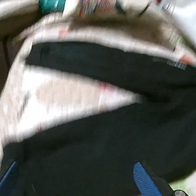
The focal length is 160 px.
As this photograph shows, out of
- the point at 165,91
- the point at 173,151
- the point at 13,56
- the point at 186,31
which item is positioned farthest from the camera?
the point at 13,56

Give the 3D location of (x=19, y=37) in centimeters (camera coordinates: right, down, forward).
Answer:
(-25.9, -22.0, 45.7)

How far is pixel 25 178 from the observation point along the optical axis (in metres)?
0.16

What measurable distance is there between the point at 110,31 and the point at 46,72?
0.29m

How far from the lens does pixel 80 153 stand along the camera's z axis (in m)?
0.20

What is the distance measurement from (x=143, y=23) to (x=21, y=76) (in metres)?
0.52

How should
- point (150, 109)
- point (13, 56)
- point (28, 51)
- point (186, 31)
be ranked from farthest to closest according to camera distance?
point (13, 56) → point (186, 31) → point (28, 51) → point (150, 109)

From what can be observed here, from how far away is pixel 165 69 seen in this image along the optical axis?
1.338ft

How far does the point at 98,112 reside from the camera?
0.26m

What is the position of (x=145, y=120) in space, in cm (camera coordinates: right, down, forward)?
(8.7, 3.8, 27.2)

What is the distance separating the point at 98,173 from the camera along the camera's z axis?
0.613 ft

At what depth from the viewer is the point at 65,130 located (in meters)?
0.22

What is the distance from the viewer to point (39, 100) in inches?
10.28

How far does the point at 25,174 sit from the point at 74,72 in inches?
8.91

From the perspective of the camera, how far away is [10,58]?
624 mm

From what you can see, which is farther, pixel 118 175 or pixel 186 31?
pixel 186 31

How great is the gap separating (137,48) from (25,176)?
1.553 ft

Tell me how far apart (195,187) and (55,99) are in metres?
0.30

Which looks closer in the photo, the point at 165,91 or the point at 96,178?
the point at 96,178

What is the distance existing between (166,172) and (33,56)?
1.190 ft

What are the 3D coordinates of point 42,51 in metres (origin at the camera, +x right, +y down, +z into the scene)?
(-0.134, -0.121, 0.360)

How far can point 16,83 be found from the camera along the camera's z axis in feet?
0.98

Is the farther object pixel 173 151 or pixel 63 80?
pixel 63 80
